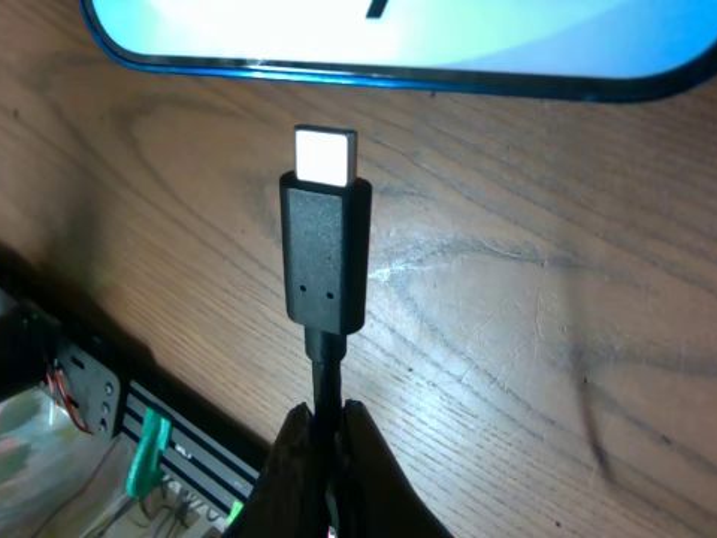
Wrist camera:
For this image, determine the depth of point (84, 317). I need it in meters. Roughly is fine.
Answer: Looks like 0.37m.
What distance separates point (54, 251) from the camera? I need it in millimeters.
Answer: 367mm.
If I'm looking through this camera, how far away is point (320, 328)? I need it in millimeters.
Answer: 88mm or so.
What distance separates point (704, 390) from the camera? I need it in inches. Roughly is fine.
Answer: 8in from the camera.
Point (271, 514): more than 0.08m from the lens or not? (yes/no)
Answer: no
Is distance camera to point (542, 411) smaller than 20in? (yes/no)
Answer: yes
